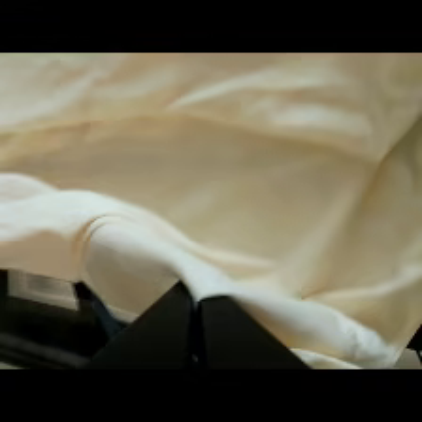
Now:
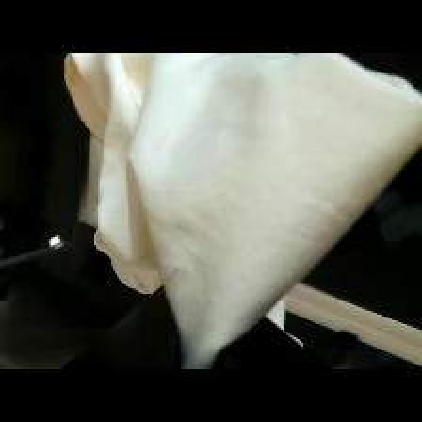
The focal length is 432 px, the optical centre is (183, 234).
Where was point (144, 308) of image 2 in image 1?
on the gripper
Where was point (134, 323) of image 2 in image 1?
on the gripper
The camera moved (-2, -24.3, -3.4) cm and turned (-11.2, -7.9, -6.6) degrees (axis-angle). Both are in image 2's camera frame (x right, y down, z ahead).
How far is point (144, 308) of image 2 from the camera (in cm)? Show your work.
Match in image 1: it moves with the camera, so can't triangulate
Depth by eye ≈ 13.3 cm
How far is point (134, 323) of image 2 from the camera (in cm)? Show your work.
Match in image 1: it moves with the camera, so can't triangulate
Depth by eye ≈ 12.0 cm
